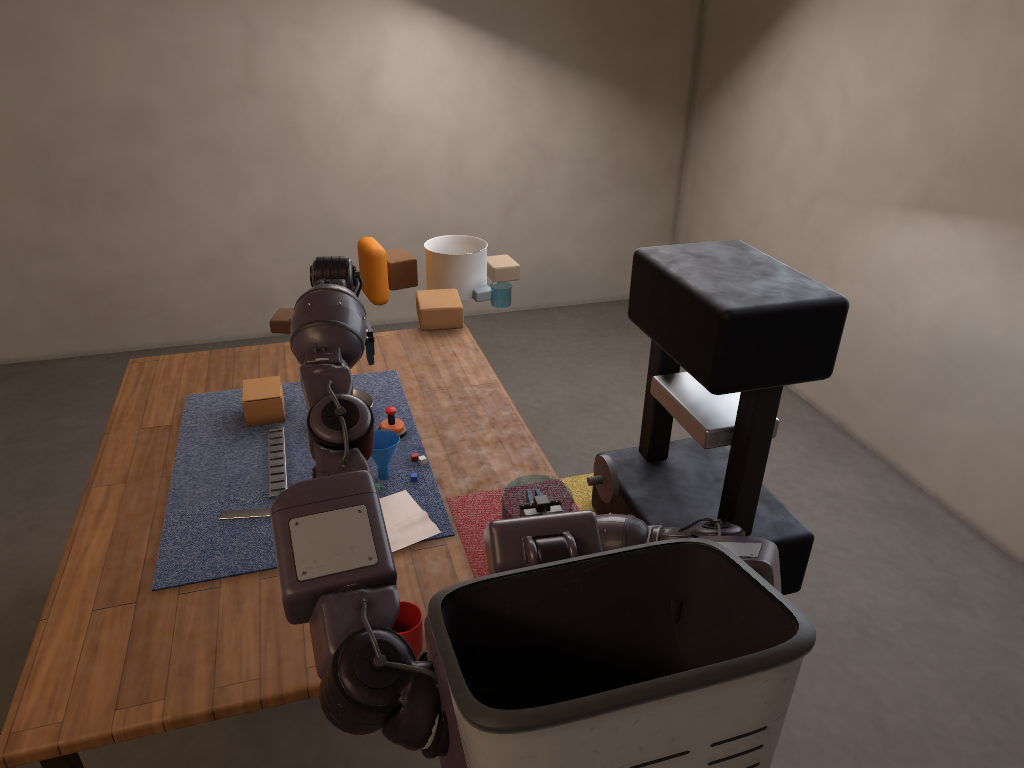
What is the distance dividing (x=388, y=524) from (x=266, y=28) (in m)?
3.168

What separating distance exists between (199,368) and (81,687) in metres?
1.419

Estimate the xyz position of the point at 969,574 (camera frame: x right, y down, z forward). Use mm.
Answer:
(1783, 742, 2861)

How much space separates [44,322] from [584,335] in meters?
3.227

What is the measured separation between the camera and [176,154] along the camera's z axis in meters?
4.060

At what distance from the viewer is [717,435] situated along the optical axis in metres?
1.542

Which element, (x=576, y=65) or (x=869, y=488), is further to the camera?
(x=576, y=65)

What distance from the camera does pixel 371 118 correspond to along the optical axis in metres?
4.268

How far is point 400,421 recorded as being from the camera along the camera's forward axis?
2305 mm

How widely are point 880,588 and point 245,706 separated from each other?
92.40 inches

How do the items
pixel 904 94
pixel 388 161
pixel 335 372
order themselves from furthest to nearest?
pixel 388 161 → pixel 904 94 → pixel 335 372

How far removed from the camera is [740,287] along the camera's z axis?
1.426 metres

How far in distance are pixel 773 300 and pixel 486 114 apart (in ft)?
11.402

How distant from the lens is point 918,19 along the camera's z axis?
305.2 centimetres

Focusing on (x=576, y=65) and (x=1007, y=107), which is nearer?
(x=1007, y=107)

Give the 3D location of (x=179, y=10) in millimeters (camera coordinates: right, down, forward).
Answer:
(-1703, -1913, 3760)

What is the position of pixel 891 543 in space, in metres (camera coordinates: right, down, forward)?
(1.559, 0.655, 3.016)

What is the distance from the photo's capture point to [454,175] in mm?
4563

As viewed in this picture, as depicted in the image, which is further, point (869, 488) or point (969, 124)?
point (869, 488)

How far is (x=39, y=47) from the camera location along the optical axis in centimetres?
366.3

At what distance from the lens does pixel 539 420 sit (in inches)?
150.84

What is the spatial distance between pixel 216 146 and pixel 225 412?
2.322 m

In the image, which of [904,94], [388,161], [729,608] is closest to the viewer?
[729,608]
